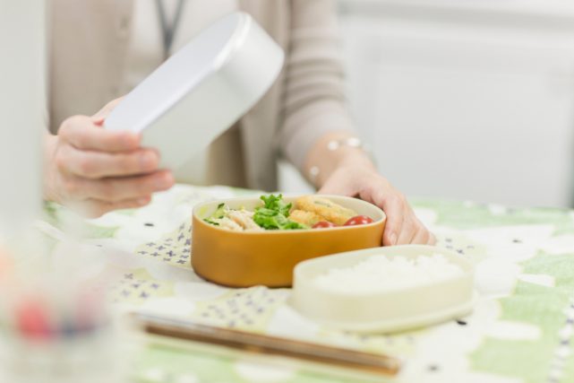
**Question:** How far would I have to move to get from the food in bento box @ (286, 214) to the chopstick @ (269, 345) in a straight line? Measure in mm.
**Answer:** 222

**Question:** How far is the chopstick @ (269, 345) from where the picture was taken? Measure in mm.
**Answer:** 865

**Question:** What's the depth of the bento box @ (274, 244) in this frame? Measure in mm.
**Answer:** 999

**Question:** The white rice @ (388, 274) — depth? Measure in mm.
**Answer:** 957

**Question:** Estimate how far from the lens the food in bento box @ (286, 214) is. Measure in mm.
**Answer:** 1068

**Question:** Find the real distance, not the image one, between the bento box @ (274, 244) and the point at (94, 125). Measure in mm.
**Answer:** 174

**Question:** How far is the point at (217, 252) from me, looking through this camera? Measure in mm.
**Answer:** 1010

**Question:** Kindly provide the distance between the point at (217, 252) and the white rice @ (388, 274). Measure in mm.
**Answer:** 148

